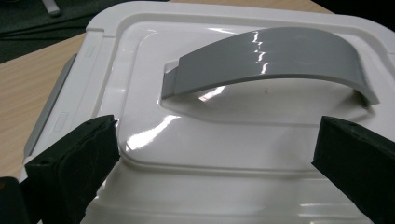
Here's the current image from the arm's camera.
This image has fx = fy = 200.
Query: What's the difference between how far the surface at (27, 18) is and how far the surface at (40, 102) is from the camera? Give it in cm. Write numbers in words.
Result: one hundred six centimetres
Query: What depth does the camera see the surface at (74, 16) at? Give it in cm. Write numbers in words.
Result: one hundred thirty-seven centimetres
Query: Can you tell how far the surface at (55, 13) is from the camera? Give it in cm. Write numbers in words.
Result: one hundred thirty-four centimetres
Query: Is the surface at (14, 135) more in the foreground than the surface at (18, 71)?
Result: yes
